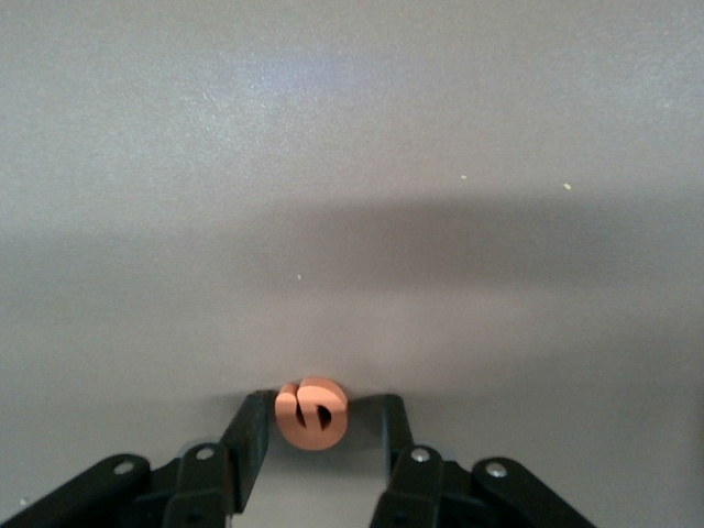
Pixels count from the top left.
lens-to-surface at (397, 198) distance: 14.1 centimetres
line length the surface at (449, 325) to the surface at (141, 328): 11.1 centimetres
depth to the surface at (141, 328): 15.5 centimetres
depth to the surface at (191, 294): 15.1 centimetres
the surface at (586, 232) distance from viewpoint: 14.0 centimetres
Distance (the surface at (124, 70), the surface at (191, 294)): 7.7 centimetres
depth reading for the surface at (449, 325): 14.9 centimetres
